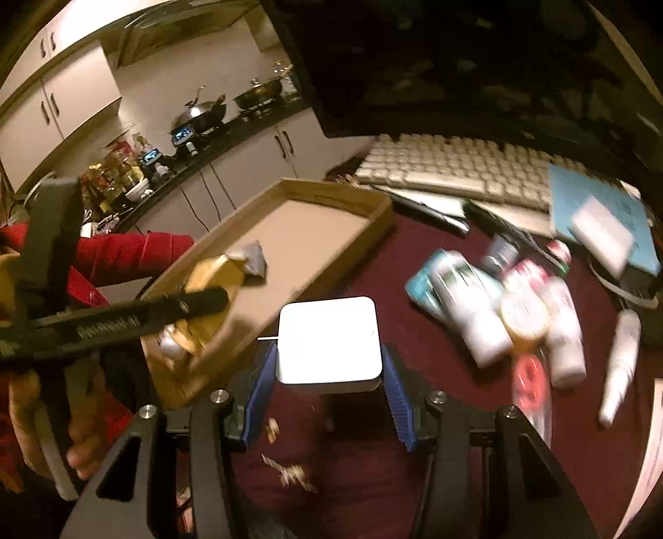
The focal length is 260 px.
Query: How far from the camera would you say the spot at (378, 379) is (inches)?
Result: 4.3 in.
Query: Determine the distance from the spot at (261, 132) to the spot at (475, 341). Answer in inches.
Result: 46.4 in.
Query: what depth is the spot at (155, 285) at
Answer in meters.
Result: 0.291 m.
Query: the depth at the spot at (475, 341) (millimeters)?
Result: 141 mm.
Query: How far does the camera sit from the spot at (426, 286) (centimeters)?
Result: 19.8 cm.
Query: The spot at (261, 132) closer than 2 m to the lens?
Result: Yes.
